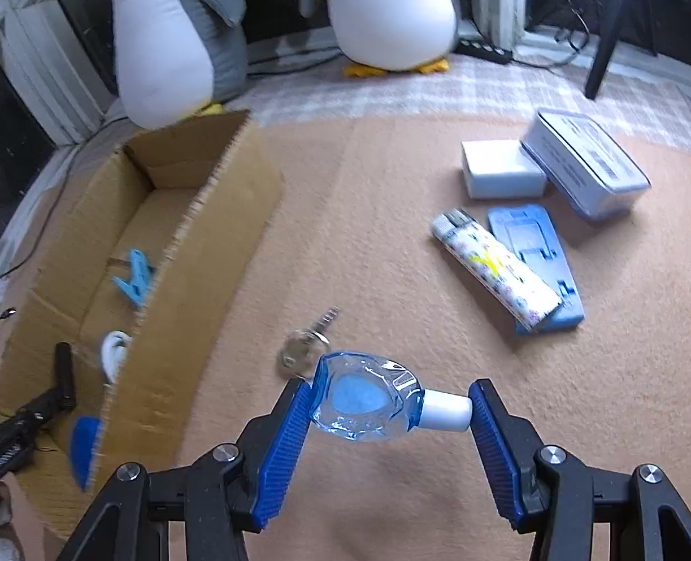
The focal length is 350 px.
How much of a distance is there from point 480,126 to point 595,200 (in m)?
0.121

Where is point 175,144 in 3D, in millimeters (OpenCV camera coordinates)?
(-136, -107, 238)

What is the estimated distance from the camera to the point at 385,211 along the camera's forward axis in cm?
21.1

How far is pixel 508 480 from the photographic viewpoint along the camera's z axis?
6.5 cm

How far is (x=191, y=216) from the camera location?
152 mm

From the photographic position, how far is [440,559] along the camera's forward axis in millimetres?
111

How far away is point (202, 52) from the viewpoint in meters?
0.297

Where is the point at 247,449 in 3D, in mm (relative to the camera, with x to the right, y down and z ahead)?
(-26, 43, 80)

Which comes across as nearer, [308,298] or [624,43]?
[308,298]

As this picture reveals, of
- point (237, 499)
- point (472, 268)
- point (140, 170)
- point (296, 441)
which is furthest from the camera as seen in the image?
point (140, 170)

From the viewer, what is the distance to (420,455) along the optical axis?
138 mm

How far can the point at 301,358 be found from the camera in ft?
0.568

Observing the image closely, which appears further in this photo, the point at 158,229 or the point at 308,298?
the point at 158,229

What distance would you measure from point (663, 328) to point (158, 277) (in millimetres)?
255

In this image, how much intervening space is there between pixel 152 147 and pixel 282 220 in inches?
5.67

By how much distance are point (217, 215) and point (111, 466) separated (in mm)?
132

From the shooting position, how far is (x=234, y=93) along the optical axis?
35.2 centimetres

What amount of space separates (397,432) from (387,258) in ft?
0.347

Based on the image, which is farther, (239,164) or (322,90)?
(322,90)

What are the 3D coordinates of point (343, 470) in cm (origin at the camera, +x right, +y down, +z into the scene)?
(-0.3, 8.6, 14.3)

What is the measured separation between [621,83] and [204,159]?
0.417 meters

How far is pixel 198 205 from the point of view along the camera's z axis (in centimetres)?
15.5

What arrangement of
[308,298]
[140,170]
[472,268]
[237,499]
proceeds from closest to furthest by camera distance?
[237,499], [472,268], [308,298], [140,170]
